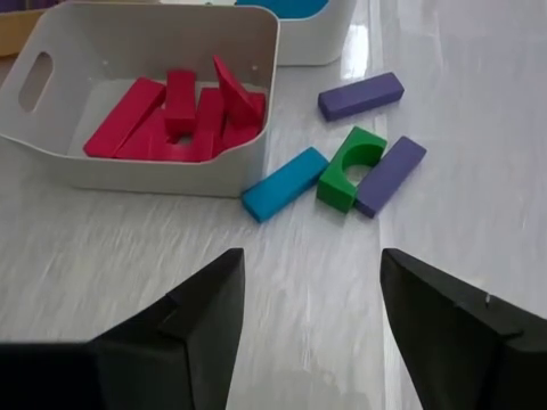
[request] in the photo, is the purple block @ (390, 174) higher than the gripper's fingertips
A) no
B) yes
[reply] B
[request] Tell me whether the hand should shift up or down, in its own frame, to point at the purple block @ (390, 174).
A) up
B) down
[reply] B
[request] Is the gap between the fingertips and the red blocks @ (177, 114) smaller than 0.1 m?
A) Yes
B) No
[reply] B
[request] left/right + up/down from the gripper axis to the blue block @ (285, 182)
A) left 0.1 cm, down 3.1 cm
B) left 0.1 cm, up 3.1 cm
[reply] A
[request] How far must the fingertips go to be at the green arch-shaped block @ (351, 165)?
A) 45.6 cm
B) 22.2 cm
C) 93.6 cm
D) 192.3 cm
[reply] B
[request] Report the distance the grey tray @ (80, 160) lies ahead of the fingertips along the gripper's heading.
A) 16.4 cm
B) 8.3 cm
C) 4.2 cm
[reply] A
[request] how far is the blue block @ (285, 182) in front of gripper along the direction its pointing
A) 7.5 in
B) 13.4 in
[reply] A
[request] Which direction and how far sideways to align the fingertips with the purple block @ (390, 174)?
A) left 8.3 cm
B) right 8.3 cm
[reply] B
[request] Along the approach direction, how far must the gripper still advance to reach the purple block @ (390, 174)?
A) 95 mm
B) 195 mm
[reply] B
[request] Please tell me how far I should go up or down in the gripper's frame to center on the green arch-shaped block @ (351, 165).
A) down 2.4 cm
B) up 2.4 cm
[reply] A
